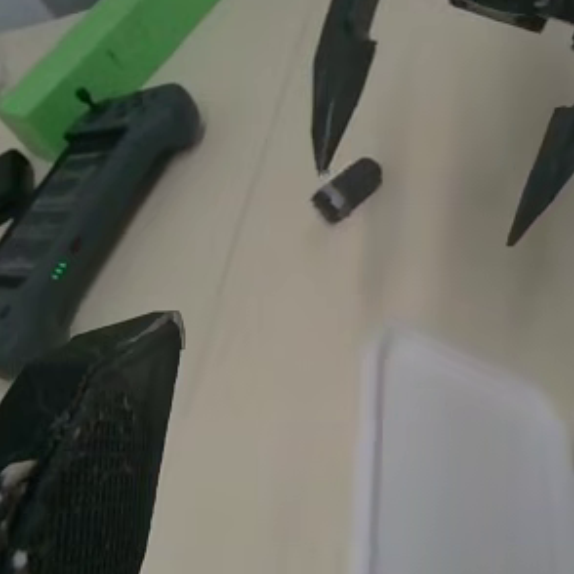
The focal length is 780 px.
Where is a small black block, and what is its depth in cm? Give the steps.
Pixel: (346, 192)
Endpoints: (321, 212), (378, 162)
Size in the image = √((378 − 321)² + (212 − 162)²) = 76 px
Actual size ≈ 4.1 cm
Depth = focal length × actual size ÷ size in the image = 780 × 4.1 ÷ 76 = 42.1 cm
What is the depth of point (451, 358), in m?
0.26
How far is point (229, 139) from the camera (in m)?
0.52
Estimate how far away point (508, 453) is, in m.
0.26
